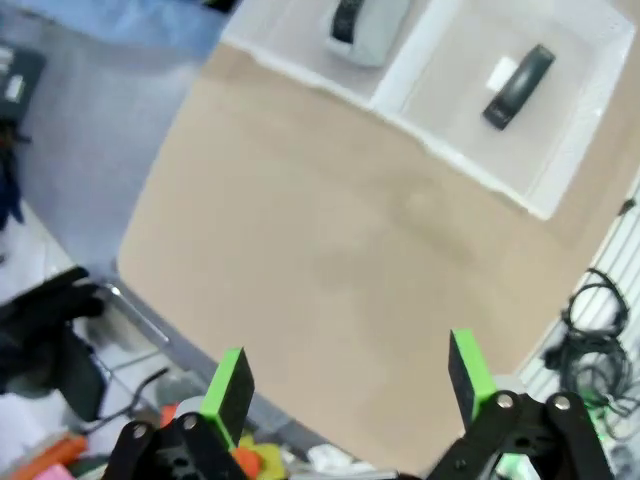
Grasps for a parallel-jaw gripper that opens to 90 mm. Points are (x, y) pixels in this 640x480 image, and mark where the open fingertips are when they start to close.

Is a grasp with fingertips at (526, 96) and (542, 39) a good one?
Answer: No

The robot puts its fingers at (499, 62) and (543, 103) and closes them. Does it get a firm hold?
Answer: Yes

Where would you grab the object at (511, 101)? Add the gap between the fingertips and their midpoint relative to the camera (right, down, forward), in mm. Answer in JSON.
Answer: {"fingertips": [[502, 73], [535, 101]], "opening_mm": 52, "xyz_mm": [233, -187, 356]}

